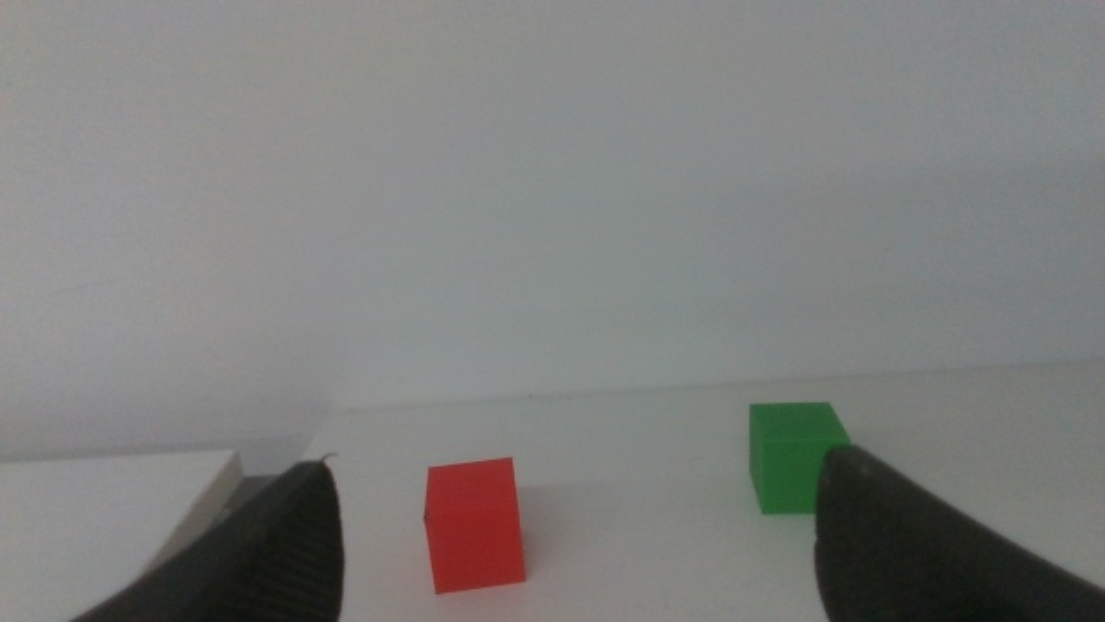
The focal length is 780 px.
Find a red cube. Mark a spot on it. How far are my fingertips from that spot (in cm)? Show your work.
Where the fingertips would meet: pixel (585, 502), depth ≈ 11.9 cm
Red cube: pixel (473, 526), depth ≈ 41.9 cm
Ahead = object depth − fingertip depth = 41.9 − 11.9 = 30.0 cm
Right of the fingertips ≈ -5.0 cm
Down from the fingertips ≈ 8.5 cm
Total distance = √(ahead² + right² + down²) = √(30.0² + (-5.0)² + 8.5²) = 31.6 cm
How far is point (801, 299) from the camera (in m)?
0.643
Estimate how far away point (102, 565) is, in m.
0.465
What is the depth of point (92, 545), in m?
0.488
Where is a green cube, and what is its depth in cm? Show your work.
Pixel: (796, 431)
Edges: (799, 403), (799, 512)
Size in pixels = 512 − 403 = 109 px
Real size ≈ 6.9 cm
Distance from the camera = focal length × real size / size in pixels = 780 × 6.9 / 109 = 49.4 cm
